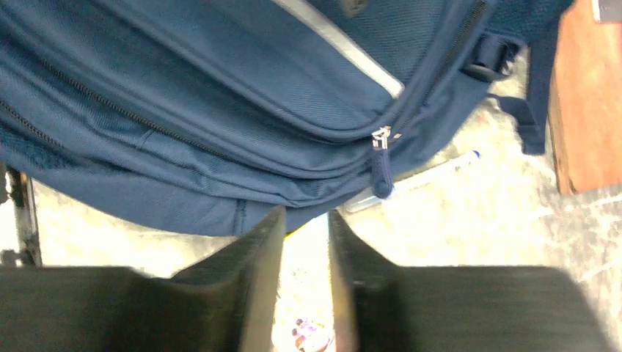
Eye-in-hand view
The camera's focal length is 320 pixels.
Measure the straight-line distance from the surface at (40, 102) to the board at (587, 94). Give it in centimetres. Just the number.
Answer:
44.3
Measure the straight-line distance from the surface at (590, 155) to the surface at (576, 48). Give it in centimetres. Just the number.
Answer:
10.9
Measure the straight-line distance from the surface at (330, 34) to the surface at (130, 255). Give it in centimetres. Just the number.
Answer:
19.0
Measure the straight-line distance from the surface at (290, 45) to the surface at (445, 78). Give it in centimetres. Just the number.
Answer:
11.9
